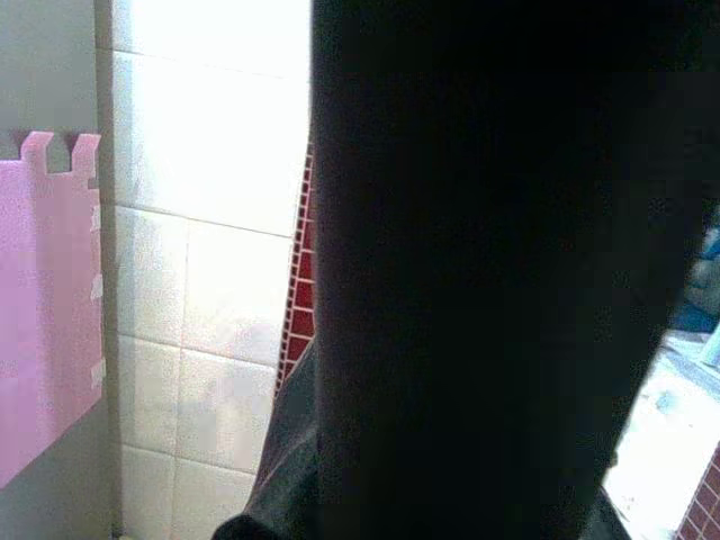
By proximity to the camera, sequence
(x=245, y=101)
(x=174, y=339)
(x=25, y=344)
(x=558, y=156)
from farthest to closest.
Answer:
1. (x=174, y=339)
2. (x=245, y=101)
3. (x=25, y=344)
4. (x=558, y=156)

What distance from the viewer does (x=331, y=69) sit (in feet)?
0.184

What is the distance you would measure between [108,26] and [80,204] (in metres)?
0.272

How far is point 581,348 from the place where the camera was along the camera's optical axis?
0.201 ft

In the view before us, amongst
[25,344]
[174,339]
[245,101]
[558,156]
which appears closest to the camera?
[558,156]

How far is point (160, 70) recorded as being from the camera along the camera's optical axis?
2.233 ft

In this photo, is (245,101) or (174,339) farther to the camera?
(174,339)

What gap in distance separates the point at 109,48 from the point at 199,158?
7.59 inches

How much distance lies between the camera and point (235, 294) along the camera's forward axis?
0.764 meters

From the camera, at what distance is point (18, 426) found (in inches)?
20.98

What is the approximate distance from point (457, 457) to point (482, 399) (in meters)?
0.011

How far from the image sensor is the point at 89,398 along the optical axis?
2.197 ft

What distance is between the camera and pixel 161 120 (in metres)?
0.703

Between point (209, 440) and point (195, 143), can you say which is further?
point (209, 440)

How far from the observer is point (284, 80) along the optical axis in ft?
2.185

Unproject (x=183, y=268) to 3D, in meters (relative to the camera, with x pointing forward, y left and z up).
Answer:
(0.764, 0.290, -0.002)

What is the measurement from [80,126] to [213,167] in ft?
0.611

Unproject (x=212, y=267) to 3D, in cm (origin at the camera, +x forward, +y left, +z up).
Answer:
(75.8, 24.2, 0.0)

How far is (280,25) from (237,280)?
39.1 cm

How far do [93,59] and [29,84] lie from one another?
0.127 meters

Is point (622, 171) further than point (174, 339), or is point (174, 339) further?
point (174, 339)

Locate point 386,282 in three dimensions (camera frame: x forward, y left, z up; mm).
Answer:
(61, -4, -2)

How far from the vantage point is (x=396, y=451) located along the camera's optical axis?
70mm
